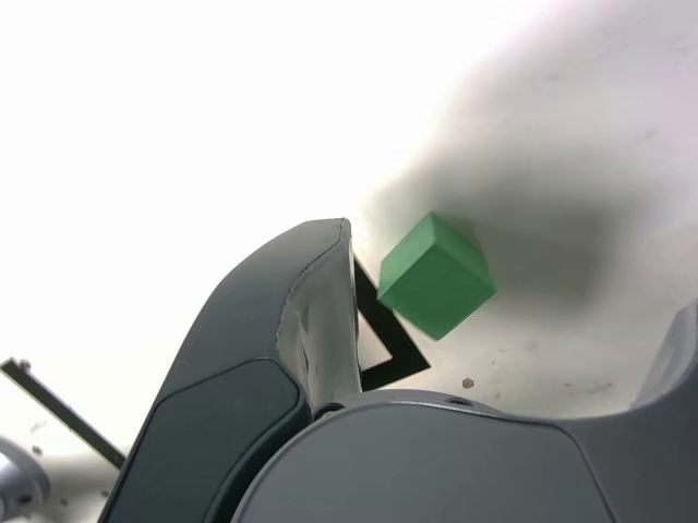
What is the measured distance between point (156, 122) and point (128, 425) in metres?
0.24

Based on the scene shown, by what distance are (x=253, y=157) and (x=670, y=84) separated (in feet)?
0.64

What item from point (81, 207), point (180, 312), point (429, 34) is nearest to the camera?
point (429, 34)

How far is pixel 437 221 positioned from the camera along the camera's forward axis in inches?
8.54

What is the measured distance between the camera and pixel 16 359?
315 mm

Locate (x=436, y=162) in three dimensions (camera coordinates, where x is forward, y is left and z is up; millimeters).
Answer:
(212, -45, 50)

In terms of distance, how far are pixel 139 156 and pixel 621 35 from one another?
0.24 metres

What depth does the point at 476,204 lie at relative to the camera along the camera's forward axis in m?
0.22

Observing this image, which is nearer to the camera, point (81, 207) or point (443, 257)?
point (443, 257)

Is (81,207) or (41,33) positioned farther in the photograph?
(81,207)

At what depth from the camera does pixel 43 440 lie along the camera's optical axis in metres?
0.36

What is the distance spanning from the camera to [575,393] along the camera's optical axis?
0.870ft

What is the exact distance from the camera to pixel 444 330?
21.0 cm

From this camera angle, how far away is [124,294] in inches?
10.79

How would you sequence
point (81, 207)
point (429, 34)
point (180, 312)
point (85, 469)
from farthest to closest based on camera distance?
point (85, 469) → point (180, 312) → point (81, 207) → point (429, 34)

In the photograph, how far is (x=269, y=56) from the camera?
7.84 inches

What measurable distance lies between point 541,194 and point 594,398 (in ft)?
0.47

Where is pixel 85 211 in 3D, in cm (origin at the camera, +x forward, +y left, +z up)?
(25.0, 15.4, 3.0)

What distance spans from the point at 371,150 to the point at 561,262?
0.386 feet

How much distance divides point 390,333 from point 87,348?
215mm

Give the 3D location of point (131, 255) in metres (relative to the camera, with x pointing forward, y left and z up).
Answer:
(0.260, 0.131, 0.004)

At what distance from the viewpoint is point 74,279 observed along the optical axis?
27.3 centimetres

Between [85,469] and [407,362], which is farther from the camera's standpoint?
[85,469]
